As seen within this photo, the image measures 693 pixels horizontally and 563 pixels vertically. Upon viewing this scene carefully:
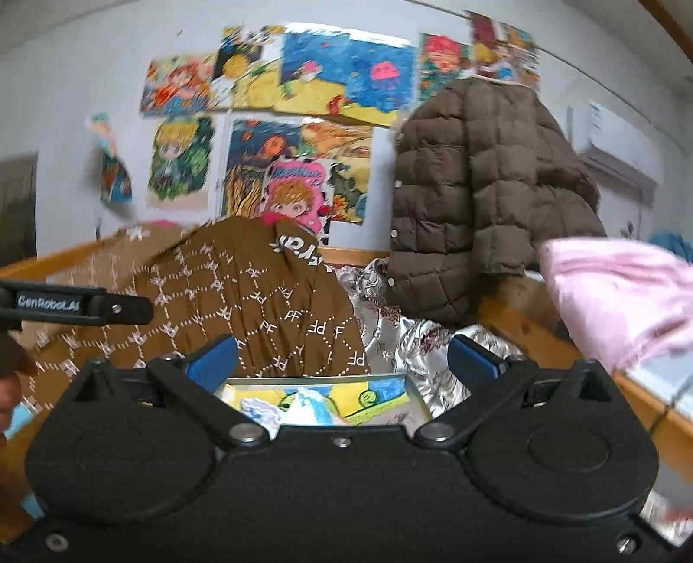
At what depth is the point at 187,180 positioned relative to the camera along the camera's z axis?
1.050m

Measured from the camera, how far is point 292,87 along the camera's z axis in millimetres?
1003

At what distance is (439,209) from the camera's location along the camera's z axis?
0.767m

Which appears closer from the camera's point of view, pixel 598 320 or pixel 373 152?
pixel 598 320

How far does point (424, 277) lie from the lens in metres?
0.787

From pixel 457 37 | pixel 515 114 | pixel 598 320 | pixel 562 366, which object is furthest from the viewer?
pixel 457 37

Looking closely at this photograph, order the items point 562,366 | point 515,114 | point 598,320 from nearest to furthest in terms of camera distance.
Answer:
1. point 598,320
2. point 562,366
3. point 515,114

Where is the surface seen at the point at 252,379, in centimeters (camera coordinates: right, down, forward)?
(-17.4, 18.2, 56.2)

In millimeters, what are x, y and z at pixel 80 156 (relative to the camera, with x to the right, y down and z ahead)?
(-1137, -519, 947)

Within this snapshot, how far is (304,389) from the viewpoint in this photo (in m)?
0.558

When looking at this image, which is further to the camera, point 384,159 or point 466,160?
point 384,159

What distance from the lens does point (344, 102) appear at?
1038mm

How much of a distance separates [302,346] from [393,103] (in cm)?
93.4

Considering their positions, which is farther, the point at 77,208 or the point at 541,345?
the point at 77,208

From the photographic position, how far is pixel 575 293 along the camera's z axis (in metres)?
0.417

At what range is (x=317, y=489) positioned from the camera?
1.73 inches

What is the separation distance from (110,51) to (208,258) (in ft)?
3.785

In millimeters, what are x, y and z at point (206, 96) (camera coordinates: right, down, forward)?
(-523, -683, 973)

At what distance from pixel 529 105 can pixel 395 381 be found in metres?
0.739

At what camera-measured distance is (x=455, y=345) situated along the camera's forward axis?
0.124 m

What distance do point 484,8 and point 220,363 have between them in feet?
5.400

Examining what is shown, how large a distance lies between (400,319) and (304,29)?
3.589 feet

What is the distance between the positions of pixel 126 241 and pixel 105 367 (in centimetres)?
105.0
